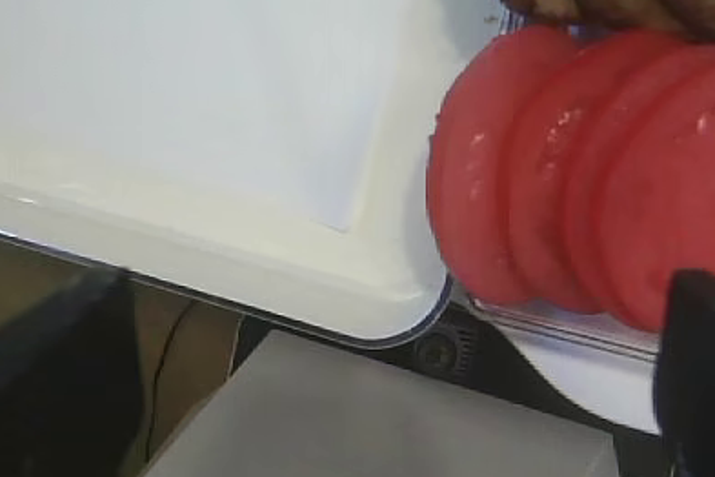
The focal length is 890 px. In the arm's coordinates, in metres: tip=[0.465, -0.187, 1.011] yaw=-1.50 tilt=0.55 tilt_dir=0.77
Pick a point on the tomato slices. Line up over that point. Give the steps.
Tomato slices: at (652, 182)
Where the gripper would land: (566, 261)
Error right in the picture ~ 0.022 m
Error up in the picture ~ 0.023 m
Picture right, in the arm's axes = (cos(yaw), sin(yaw)) = (cos(-1.50), sin(-1.50)) = (0.071, -0.997)
Picture up, in the arm's axes = (-sin(yaw), cos(yaw)) = (0.997, 0.071)
Move = error right * picture right + error up * picture up = 0.022 * (0.071, -0.997) + 0.023 * (0.997, 0.071) = (0.024, -0.020) m
Target = tip + move = (0.465, -0.187) + (0.024, -0.020) = (0.489, -0.207) m
Distance to move = sqrt(0.024**2 + (-0.020)**2) = 0.031 m
Lined up already (within 0.02 m)? 0.031 >= 0.02, so no
